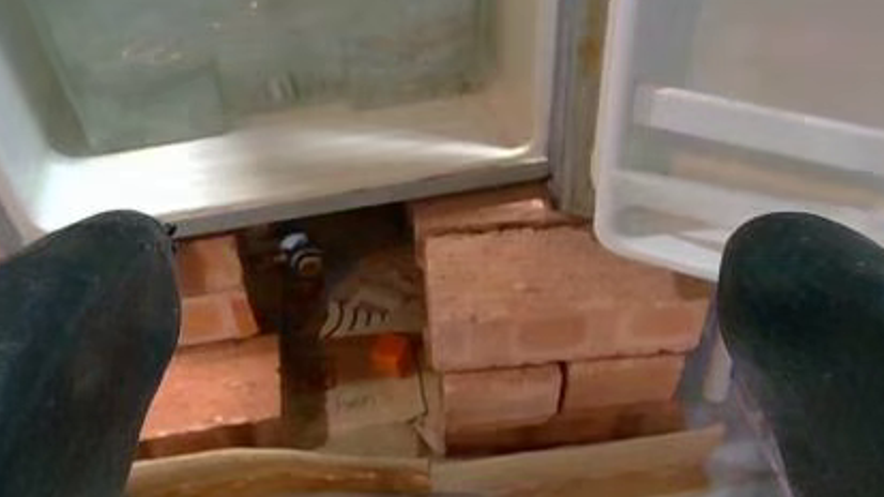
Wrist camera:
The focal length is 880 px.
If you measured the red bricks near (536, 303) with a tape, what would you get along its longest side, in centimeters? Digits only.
20.3
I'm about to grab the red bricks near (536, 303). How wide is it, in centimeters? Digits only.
10.7
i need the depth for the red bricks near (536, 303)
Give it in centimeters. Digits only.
64.6
